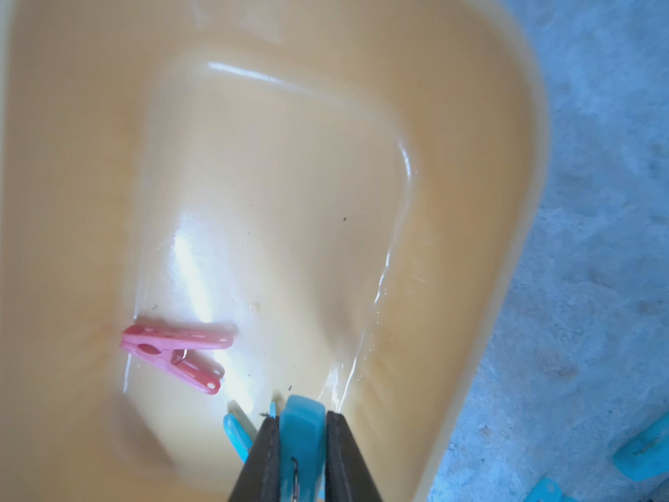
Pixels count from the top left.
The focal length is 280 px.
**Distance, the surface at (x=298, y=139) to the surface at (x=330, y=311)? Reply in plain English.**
roughly 8.8 centimetres

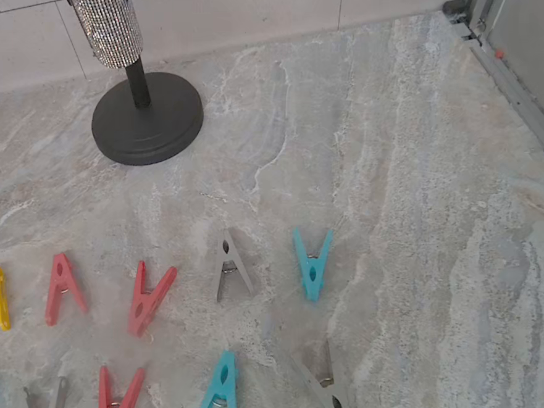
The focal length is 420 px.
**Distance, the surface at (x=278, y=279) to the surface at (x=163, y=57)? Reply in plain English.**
roughly 30.8 centimetres

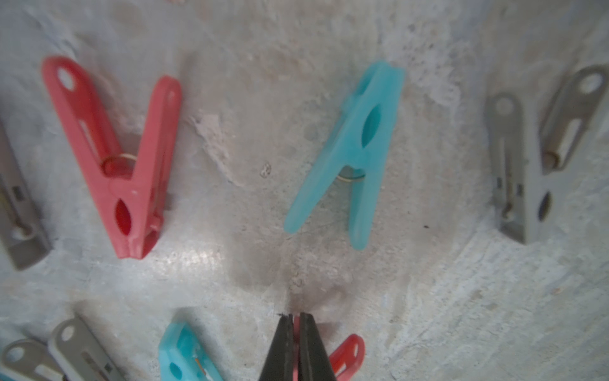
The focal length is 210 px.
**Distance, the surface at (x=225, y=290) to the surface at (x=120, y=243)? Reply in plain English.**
roughly 4.4 centimetres

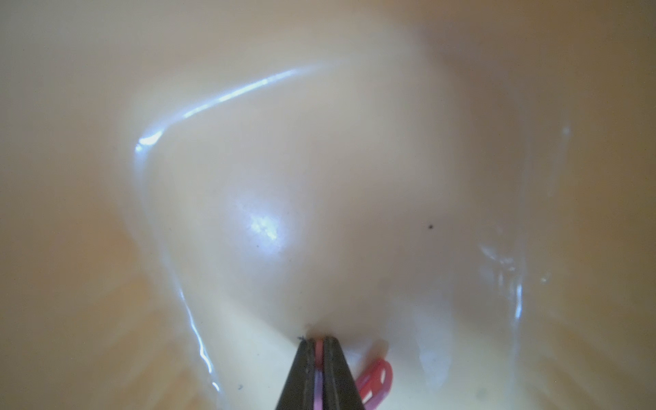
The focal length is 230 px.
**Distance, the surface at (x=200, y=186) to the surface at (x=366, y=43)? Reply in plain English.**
roughly 6.6 centimetres

